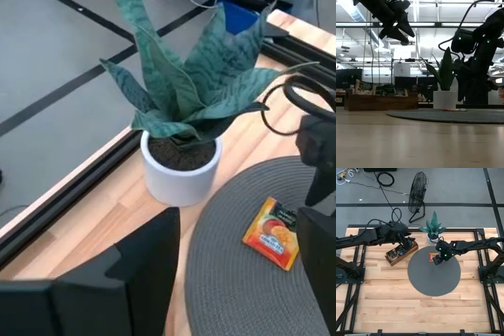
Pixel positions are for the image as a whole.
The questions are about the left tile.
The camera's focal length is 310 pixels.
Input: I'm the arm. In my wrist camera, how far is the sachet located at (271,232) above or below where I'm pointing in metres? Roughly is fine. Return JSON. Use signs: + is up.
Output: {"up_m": -0.15}
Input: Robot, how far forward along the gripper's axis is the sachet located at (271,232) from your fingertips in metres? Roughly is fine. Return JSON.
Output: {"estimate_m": 0.23}
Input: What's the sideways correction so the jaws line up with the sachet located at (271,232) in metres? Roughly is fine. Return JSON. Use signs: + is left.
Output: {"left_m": -0.06}
